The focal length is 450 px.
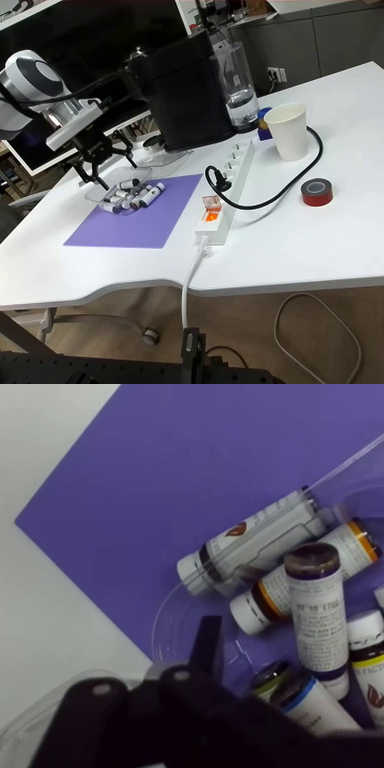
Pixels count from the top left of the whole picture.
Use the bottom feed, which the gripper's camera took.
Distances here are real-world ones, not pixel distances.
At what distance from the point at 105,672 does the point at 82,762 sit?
191 millimetres

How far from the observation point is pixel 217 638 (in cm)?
13.9

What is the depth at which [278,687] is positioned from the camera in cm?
21.3

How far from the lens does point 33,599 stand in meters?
0.287

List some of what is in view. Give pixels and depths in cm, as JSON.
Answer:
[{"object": "purple-banded bottle", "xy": [318, 612], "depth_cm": 18.9}]

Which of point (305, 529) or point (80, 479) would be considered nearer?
point (305, 529)

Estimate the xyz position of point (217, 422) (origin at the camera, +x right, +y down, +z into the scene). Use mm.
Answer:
(14, -82, 243)

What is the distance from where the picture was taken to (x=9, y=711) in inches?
11.77

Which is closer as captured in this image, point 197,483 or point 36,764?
point 36,764

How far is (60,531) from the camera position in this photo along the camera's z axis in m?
0.277

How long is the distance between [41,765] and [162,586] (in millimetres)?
174

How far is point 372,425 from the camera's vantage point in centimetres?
21.7

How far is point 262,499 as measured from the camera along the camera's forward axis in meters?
0.238

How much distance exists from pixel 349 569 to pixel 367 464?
0.056 m

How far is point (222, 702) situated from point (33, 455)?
0.746ft

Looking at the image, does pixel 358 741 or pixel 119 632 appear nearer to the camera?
pixel 358 741

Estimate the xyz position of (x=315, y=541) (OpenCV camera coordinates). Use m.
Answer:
(0.060, -0.017, 0.214)

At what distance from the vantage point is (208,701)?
0.339 feet
